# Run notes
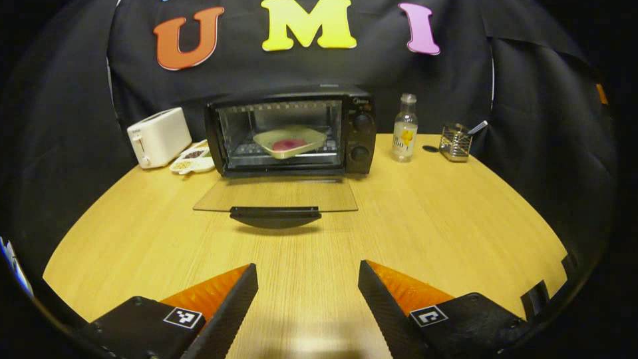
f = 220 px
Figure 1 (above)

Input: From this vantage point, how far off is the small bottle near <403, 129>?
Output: 44.5 centimeters
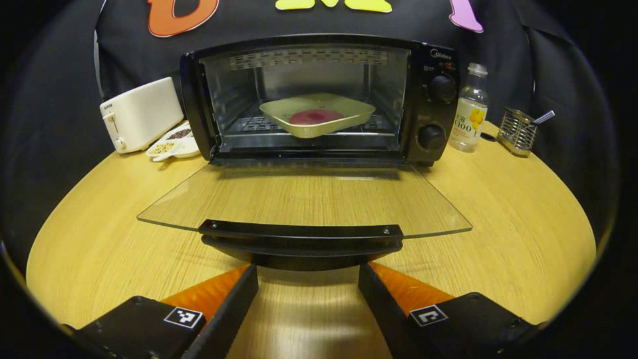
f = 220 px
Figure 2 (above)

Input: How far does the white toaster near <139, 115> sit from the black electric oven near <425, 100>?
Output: 51.8 centimeters
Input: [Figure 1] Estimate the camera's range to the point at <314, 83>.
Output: 66.0 centimeters
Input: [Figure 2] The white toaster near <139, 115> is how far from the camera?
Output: 31.3 centimeters
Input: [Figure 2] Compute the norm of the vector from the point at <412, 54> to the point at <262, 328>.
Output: 30.8 centimeters
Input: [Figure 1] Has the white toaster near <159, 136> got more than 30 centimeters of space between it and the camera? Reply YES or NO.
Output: YES
